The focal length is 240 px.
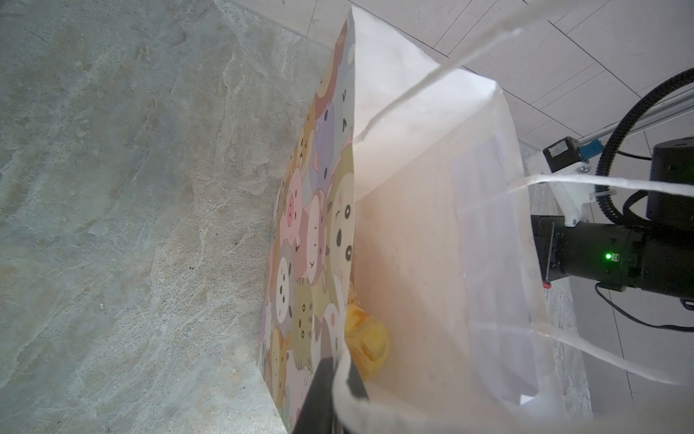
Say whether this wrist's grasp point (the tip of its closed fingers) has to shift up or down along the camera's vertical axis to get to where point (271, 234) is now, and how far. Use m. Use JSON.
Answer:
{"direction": "up", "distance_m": 0.040}

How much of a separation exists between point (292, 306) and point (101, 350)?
0.792 feet

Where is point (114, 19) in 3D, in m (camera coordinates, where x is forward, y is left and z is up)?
(0.319, 0.295, 0.256)

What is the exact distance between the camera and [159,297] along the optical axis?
277 millimetres

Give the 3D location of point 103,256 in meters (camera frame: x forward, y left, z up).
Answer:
(0.265, 0.256, -0.031)

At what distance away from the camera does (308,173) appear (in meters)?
0.148

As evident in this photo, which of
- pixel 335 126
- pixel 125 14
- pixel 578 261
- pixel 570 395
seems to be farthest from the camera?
pixel 570 395

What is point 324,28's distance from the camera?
0.469 meters

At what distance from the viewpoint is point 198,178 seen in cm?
32.1

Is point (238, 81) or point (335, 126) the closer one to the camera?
point (335, 126)

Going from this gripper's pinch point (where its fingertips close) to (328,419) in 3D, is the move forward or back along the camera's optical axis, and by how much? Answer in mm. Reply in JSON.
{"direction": "back", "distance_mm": 30}

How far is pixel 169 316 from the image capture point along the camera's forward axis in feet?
0.911

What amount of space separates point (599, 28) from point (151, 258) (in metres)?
0.807

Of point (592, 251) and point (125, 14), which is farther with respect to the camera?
point (125, 14)

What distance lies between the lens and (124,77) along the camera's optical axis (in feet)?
1.018

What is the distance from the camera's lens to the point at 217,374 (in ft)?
0.933

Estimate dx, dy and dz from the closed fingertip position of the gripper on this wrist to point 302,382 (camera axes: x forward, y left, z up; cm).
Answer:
(3.0, 1.8, -2.3)

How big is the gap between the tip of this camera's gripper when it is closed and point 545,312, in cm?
14.1

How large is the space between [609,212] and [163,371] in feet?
1.677

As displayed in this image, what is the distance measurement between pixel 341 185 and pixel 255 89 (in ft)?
1.200

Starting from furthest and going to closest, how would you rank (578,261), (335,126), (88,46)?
1. (88,46)
2. (578,261)
3. (335,126)

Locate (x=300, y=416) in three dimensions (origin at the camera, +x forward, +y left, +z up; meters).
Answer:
(0.064, 0.010, -0.047)

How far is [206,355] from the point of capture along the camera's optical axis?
0.284 meters

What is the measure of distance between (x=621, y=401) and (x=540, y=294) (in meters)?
0.763

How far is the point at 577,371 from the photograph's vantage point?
58.4 cm

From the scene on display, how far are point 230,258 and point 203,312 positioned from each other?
0.219 feet
